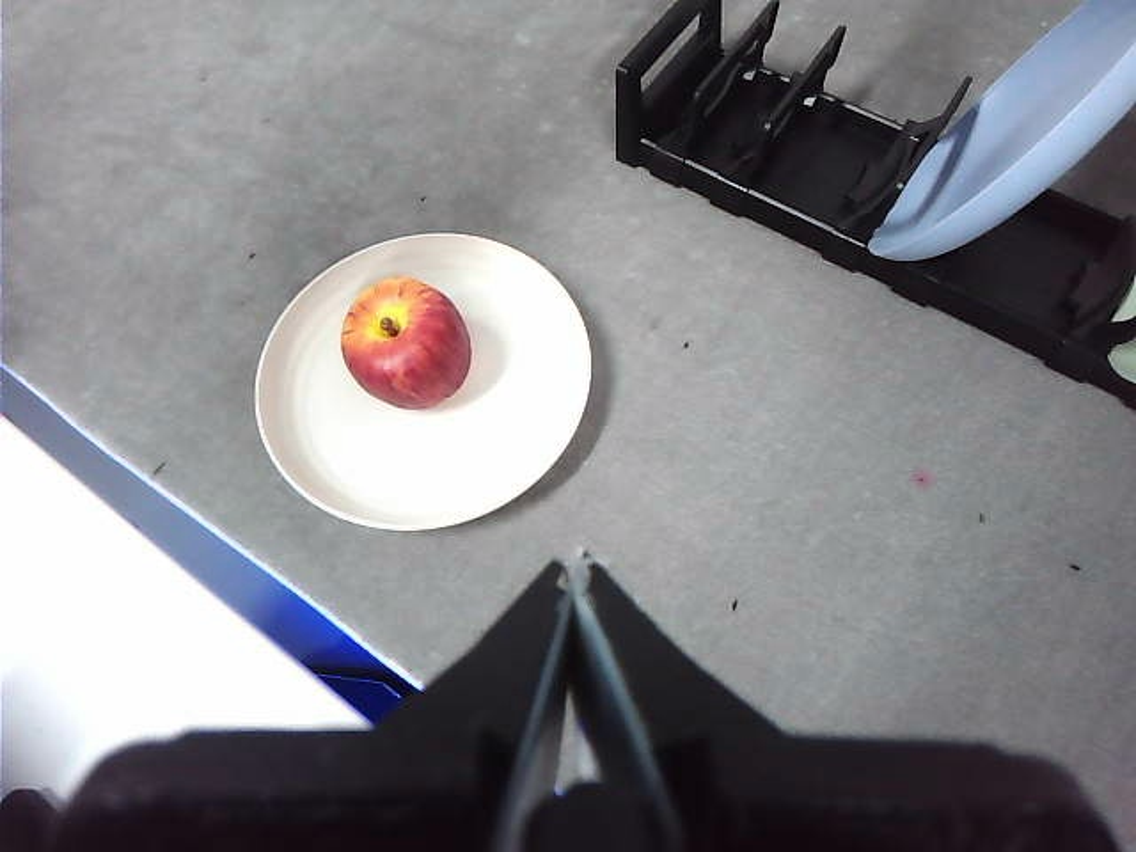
Held up at the same distance, which would hide a larger area of the wall behind it, the apple or the plate @ <380, 465>?
Answer: the plate
Which would need the larger protective sleeve, the plate @ <380, 465> or the apple?
Answer: the plate
